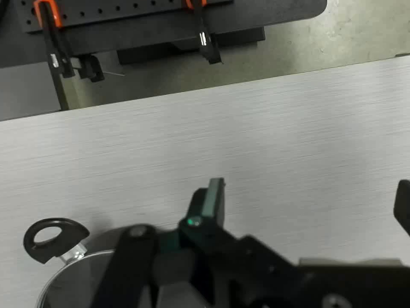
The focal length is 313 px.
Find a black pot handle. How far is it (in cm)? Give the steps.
Position in the image: (68, 240)
Edges: (27, 253), (76, 221)
Size in pixels = √((76 - 27)² + (253 - 221)²) = 59 px
Physical size ≈ 8.0 cm
Distance from the camera = focal length × physical size / size in pixels = 313 × 8.0 / 59 = 42.4 cm
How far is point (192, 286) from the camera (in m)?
0.115
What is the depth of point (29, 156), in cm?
51.4
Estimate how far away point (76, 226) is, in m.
0.430
